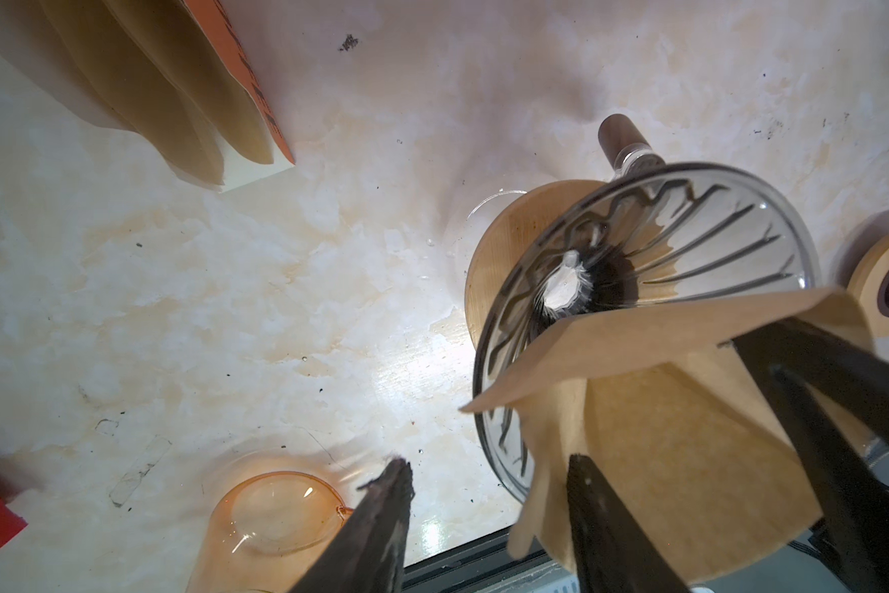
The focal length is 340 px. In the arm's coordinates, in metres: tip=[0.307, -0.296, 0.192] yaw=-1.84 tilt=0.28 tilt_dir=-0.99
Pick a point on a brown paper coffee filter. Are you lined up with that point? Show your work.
Brown paper coffee filter: at (129, 83)
Where the gripper would land: (481, 471)
Offset right in the picture ~ -0.131 m
Offset up in the picture ~ 0.114 m
Picture right, in the arm's axes = (cos(yaw), sin(yaw)) = (cos(-1.84), sin(-1.84)) = (-0.266, -0.964)
Picture up, in the arm's axes = (-sin(yaw), cos(yaw)) = (0.964, -0.266)
Move = offset right * picture right + offset up * picture up = -0.131 * (-0.266, -0.964) + 0.114 * (0.964, -0.266) = (0.145, 0.096) m
Goal = tip + move = (0.307, -0.296) + (0.145, 0.096) = (0.452, -0.200) m
Distance to move = sqrt(0.145**2 + 0.096**2) = 0.174 m
Lined up (within 0.02 m)? 0.174 >= 0.02, so no
